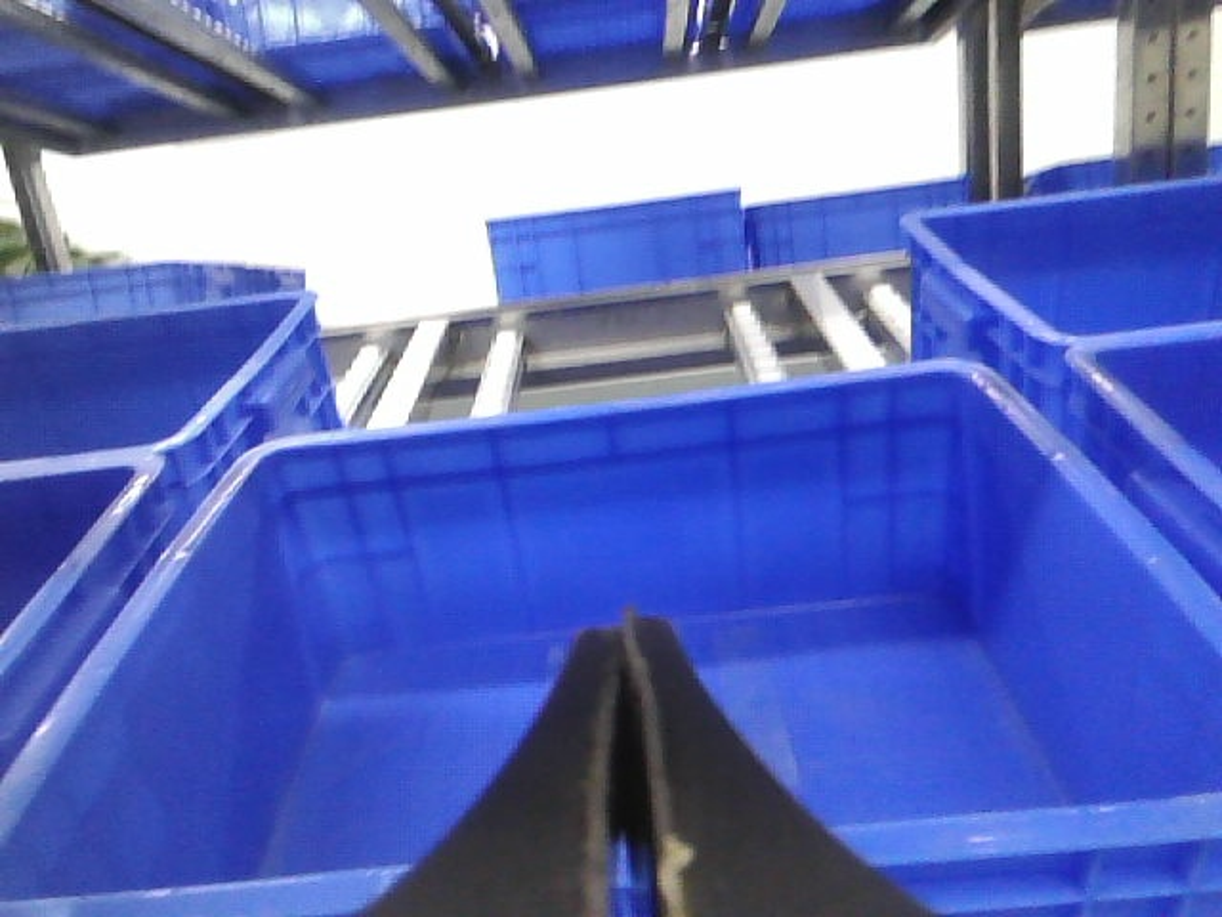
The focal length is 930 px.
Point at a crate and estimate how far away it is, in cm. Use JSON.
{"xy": [569, 253], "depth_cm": 146.8}
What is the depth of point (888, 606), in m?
0.586
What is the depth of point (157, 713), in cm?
40.4
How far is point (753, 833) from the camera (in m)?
0.071
